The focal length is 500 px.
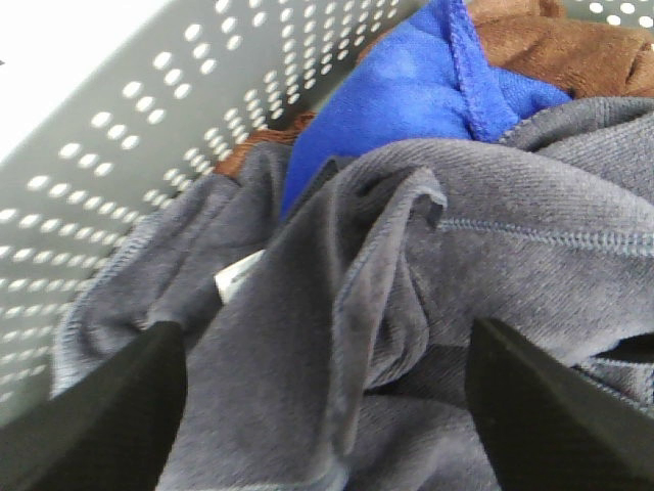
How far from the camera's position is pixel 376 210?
161 mm

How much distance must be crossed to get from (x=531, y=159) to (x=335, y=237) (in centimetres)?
6.5

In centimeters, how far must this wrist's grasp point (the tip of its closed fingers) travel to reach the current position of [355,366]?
2.3

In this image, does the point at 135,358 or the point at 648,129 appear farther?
the point at 648,129

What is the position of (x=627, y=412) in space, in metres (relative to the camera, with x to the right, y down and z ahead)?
(0.047, 0.029, 0.079)

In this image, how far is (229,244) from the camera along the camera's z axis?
0.638 feet

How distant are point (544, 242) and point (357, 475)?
0.096 metres

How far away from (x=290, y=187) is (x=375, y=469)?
104 millimetres

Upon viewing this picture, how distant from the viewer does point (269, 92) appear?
19.8 centimetres

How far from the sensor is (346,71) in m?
0.252

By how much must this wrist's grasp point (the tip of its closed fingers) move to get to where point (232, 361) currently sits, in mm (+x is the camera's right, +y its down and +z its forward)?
(-30, 13, 42)

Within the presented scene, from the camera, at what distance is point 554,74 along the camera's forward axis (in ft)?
0.656

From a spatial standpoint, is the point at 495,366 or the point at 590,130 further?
the point at 590,130

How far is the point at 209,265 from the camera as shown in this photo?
19.1 centimetres

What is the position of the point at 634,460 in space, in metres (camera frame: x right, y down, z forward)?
(0.039, 0.030, 0.065)

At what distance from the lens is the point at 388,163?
0.163 metres

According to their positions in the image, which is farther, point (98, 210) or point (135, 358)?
point (98, 210)

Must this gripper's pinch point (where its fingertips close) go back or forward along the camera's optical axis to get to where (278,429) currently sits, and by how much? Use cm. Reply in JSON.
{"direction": "forward", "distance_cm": 3.6}

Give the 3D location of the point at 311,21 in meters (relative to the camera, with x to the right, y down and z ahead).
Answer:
(-0.005, -0.071, 0.179)

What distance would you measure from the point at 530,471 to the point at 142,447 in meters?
0.071

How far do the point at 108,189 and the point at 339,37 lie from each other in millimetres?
116

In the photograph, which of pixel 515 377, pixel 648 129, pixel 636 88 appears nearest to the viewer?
pixel 515 377

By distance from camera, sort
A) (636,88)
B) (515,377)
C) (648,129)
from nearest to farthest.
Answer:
(515,377)
(648,129)
(636,88)

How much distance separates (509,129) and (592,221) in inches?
2.18

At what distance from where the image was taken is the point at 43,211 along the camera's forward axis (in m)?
0.129

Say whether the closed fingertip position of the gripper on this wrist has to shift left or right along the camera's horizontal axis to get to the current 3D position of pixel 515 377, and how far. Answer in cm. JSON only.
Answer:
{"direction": "right", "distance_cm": 3.6}

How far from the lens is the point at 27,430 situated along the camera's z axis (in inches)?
2.90
